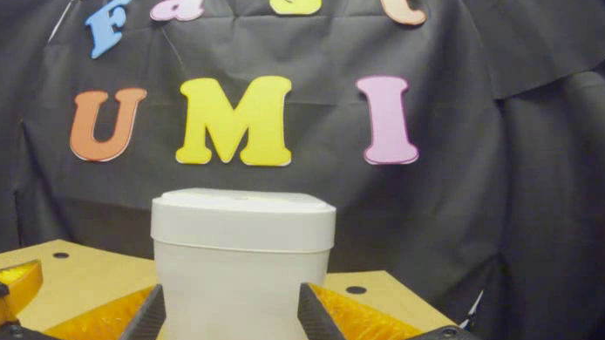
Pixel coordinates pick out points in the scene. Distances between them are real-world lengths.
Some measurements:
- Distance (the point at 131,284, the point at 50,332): 24 inches
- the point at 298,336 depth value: 11 inches
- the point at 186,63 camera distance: 32 inches
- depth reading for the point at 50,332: 2 inches
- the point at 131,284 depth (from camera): 21 inches
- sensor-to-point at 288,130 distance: 32 inches
